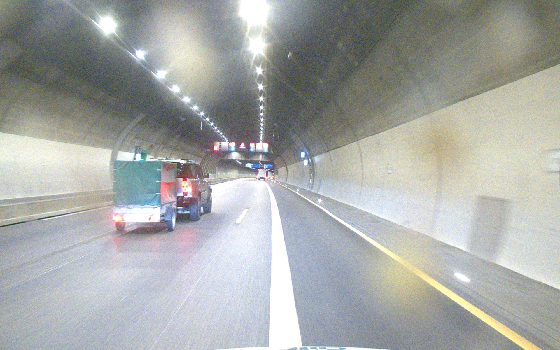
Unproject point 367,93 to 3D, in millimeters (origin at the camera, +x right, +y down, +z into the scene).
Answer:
(2904, -2622, 16415)

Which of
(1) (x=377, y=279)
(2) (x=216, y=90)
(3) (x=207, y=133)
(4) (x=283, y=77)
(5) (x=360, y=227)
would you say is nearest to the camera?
(1) (x=377, y=279)

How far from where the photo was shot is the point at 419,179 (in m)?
13.6

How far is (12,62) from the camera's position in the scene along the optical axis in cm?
1915

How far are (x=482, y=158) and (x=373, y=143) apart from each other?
960cm

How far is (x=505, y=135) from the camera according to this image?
8467 millimetres

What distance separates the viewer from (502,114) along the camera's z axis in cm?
843

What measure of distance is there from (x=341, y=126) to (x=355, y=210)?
5.03 metres

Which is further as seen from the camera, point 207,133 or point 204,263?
point 207,133

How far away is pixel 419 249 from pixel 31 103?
20304mm

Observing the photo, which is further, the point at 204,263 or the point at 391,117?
the point at 391,117

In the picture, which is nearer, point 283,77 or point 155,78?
point 283,77

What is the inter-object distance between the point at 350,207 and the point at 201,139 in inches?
1946

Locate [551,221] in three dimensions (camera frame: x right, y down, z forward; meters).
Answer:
(4.00, 0.71, 7.06)

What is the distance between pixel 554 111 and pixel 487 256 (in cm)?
295

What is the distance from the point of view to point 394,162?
16204mm

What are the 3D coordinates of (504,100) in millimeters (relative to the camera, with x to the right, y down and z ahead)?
(3842, -1197, 8232)

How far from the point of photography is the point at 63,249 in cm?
910

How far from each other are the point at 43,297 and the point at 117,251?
3.43m

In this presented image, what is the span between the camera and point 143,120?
3955 centimetres

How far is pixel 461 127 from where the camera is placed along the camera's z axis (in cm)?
1028

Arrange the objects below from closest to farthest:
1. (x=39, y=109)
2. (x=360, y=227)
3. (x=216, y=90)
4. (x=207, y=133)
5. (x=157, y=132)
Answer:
1. (x=360, y=227)
2. (x=39, y=109)
3. (x=216, y=90)
4. (x=157, y=132)
5. (x=207, y=133)

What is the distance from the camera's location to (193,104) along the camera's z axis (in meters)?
44.3
